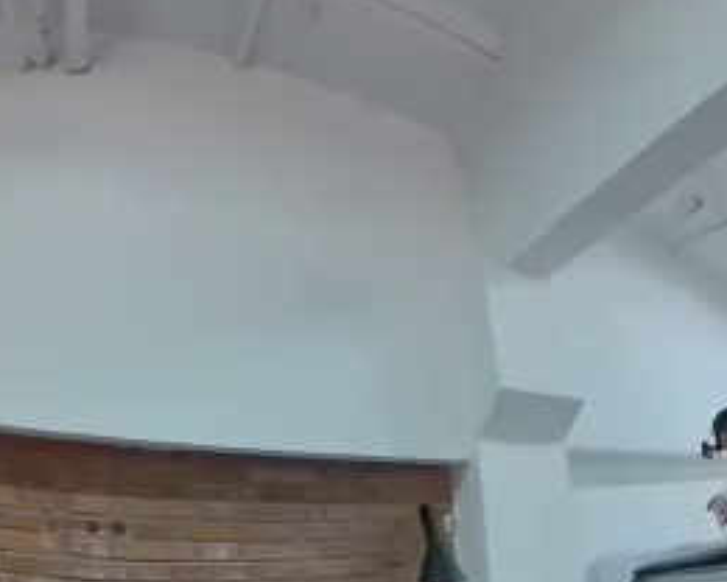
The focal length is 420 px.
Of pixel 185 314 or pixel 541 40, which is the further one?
pixel 541 40

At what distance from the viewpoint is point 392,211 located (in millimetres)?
1798

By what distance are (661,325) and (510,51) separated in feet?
5.96

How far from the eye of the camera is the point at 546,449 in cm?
138.4

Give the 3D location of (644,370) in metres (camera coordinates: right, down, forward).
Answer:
(1.519, 0.372, 1.952)

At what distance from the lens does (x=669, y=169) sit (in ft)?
3.67

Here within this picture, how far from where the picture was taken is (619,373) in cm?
185.1

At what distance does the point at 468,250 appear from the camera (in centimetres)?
184.2

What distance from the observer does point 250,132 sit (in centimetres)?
174.2

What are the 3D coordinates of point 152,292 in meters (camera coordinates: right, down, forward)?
(-0.626, -0.015, 1.266)

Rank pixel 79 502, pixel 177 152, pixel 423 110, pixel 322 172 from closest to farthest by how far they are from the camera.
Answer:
1. pixel 79 502
2. pixel 177 152
3. pixel 322 172
4. pixel 423 110

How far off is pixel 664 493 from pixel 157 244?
262.0 cm

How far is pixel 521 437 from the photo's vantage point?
1.36 meters

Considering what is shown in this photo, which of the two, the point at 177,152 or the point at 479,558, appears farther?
the point at 177,152

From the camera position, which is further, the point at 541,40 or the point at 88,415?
the point at 541,40

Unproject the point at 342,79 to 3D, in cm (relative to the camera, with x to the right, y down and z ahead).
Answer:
(-12.4, -102.0, 208.0)

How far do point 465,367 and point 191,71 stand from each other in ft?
5.52

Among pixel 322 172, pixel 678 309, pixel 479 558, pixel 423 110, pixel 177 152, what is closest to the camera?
pixel 479 558

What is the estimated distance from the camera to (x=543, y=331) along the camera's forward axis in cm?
146.7

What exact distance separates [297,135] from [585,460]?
1849 mm

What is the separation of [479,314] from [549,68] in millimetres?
1065

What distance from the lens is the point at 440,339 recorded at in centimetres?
154.2

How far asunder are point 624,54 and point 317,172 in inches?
46.62
